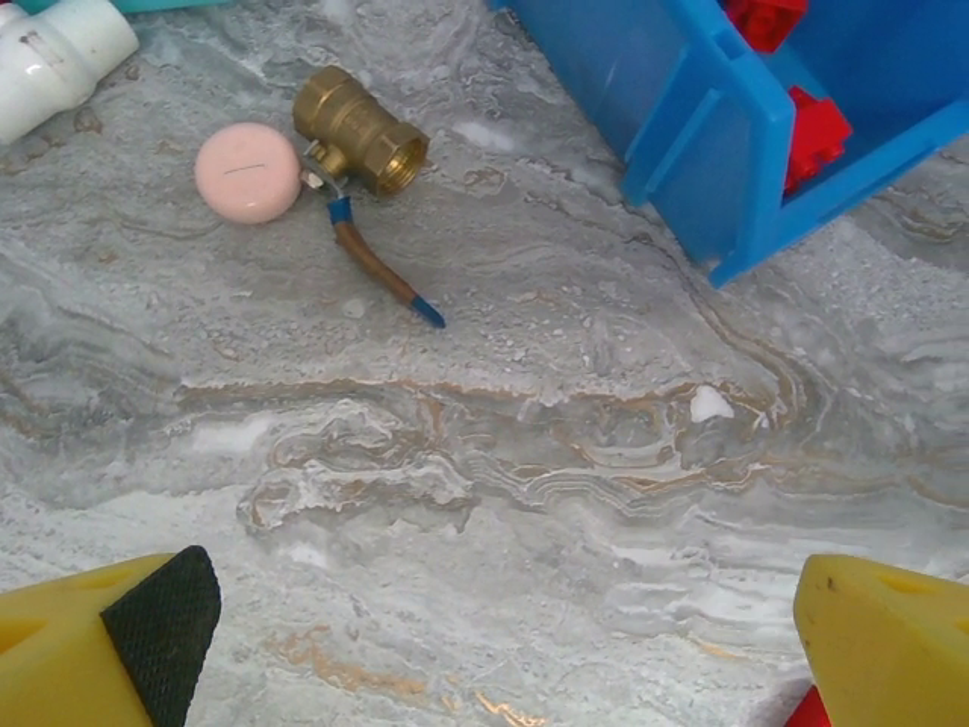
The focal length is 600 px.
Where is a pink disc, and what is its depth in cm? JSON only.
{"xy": [247, 167], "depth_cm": 27.7}
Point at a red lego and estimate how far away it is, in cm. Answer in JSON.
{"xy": [765, 23], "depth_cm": 31.7}
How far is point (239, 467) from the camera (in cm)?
26.9
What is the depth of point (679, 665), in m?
0.266
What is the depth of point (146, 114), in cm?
30.1
